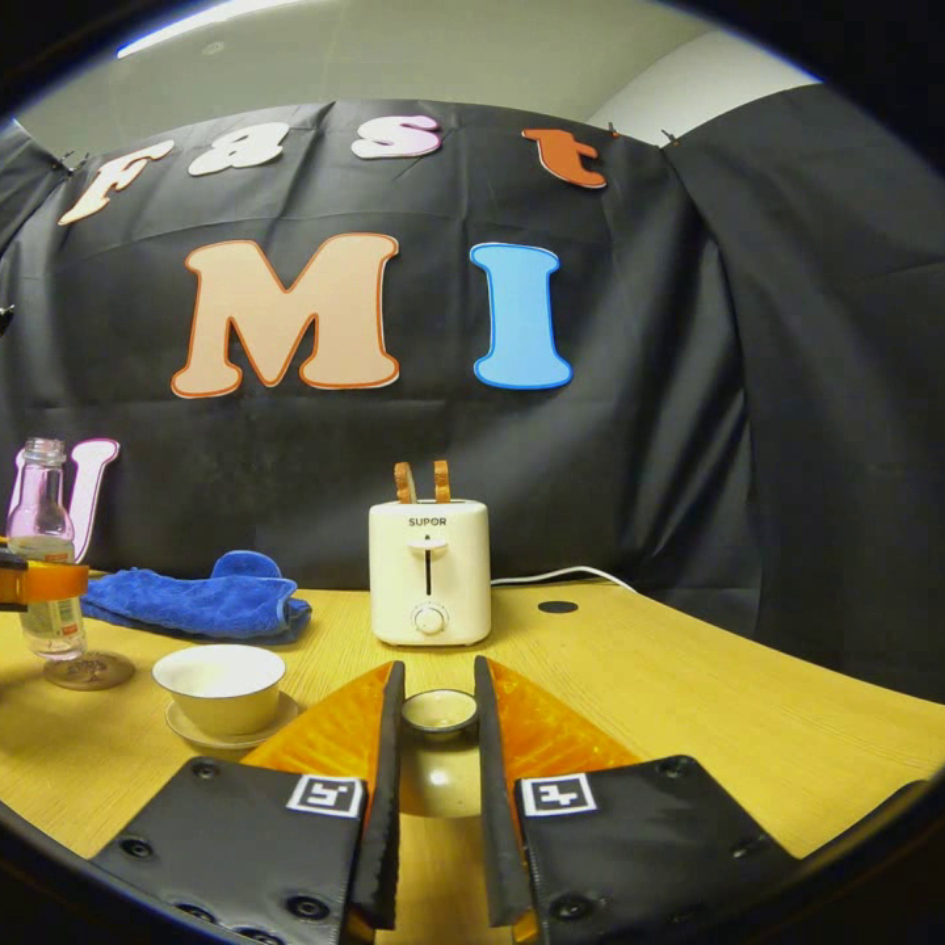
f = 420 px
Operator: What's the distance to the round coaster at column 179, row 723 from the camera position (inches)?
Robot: 7.9 in
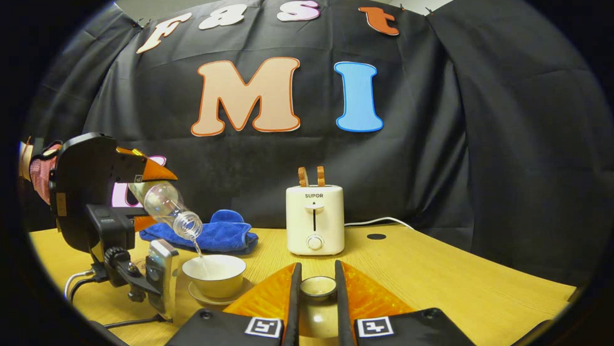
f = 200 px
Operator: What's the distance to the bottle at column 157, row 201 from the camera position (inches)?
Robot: 8.1 in
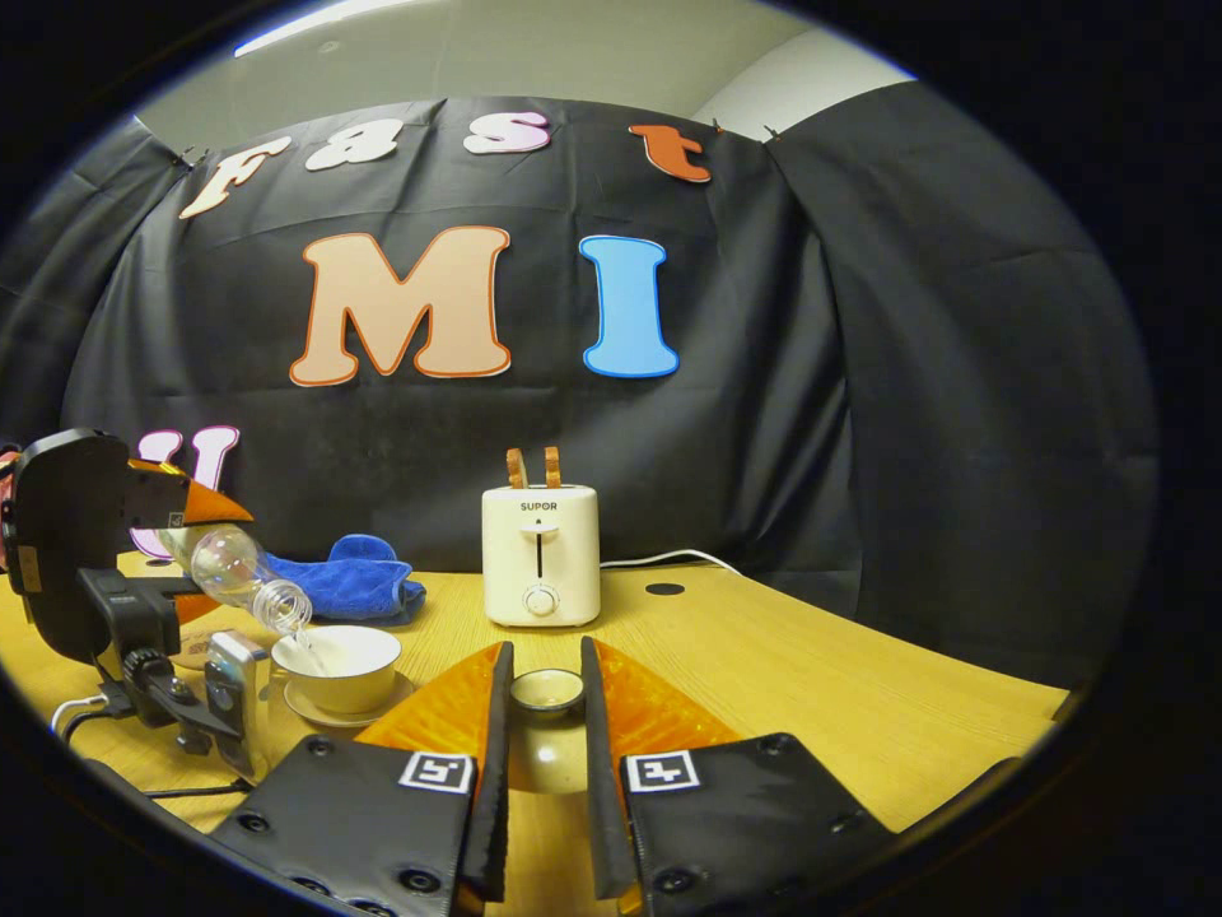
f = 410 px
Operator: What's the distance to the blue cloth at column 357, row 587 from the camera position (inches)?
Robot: 16.5 in
